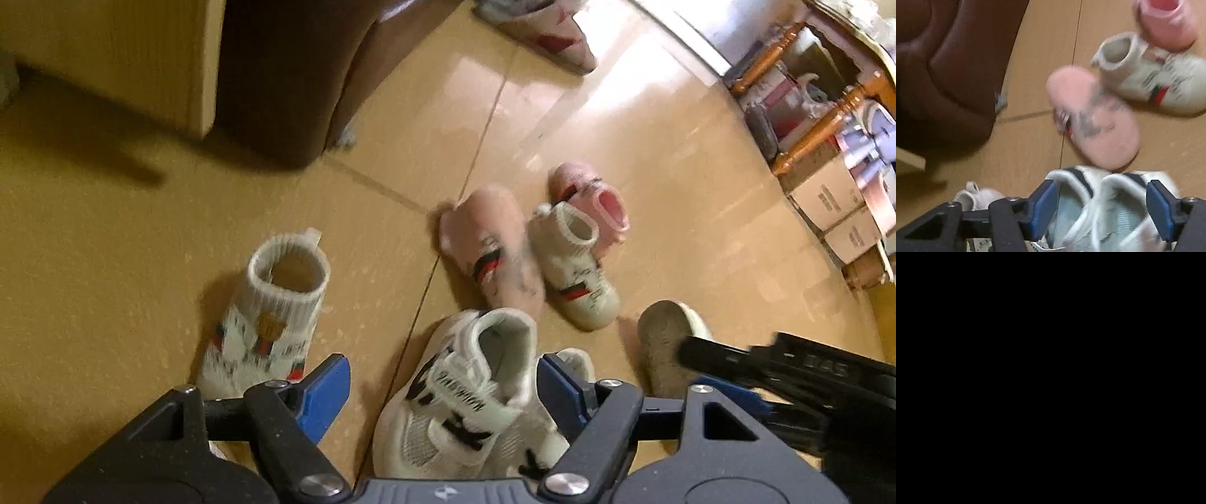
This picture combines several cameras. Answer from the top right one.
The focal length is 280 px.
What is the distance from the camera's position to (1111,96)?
0.964 feet

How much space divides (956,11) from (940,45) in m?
0.07

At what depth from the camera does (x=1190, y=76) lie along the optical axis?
0.25 m

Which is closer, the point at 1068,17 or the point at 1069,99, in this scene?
the point at 1069,99

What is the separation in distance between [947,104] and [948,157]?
0.15 m

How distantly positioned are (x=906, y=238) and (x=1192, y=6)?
14.99 inches

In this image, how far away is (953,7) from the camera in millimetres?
389

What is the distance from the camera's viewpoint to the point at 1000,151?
16.21 inches

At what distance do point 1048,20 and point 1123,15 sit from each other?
0.15 meters

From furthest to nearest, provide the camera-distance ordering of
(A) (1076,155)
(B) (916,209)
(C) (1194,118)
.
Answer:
(B) (916,209), (A) (1076,155), (C) (1194,118)

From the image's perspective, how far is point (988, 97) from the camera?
0.43 meters

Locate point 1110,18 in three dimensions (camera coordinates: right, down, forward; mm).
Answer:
(84, -161, 392)

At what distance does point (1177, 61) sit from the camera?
0.840ft

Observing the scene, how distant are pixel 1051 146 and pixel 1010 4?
30.1cm

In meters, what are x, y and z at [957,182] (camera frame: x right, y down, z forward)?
(-0.157, 0.092, 0.446)

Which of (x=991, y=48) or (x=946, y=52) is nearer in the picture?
(x=946, y=52)

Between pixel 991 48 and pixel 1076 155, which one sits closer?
pixel 1076 155

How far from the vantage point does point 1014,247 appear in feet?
0.23

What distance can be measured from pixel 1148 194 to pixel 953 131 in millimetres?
342

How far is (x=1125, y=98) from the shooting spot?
0.958ft

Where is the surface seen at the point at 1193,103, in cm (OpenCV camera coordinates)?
(13.6, -2.2, 24.6)

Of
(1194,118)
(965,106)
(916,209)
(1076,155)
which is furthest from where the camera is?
(916,209)

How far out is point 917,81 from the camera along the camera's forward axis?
1.106ft
